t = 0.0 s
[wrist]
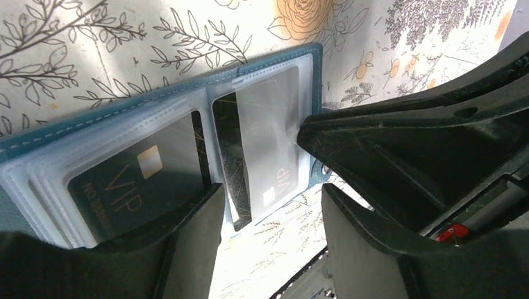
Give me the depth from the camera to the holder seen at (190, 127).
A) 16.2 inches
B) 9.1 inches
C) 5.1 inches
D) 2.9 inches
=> C)
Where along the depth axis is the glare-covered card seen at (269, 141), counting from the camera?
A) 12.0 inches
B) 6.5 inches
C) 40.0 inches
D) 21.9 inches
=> B)
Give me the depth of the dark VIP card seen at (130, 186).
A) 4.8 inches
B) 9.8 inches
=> A)
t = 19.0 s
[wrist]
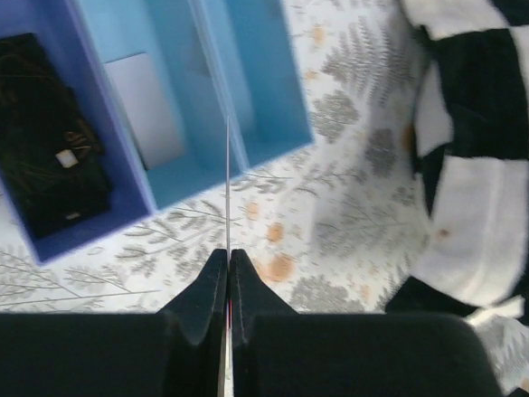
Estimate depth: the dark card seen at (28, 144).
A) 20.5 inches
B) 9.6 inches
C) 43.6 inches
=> B)
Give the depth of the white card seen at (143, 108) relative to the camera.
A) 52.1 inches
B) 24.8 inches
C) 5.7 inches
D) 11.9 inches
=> D)
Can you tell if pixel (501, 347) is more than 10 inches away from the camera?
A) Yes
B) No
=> A)
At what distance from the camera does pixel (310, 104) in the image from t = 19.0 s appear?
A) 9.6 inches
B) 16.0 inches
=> B)
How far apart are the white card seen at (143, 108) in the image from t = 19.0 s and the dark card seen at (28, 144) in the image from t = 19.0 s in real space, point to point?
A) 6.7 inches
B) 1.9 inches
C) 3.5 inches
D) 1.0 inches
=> C)
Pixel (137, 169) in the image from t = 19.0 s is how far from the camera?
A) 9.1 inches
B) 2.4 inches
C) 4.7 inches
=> A)
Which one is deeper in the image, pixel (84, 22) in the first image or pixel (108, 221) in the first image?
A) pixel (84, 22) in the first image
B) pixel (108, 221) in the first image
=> B)
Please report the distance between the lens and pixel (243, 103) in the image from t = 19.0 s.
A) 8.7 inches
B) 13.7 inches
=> B)
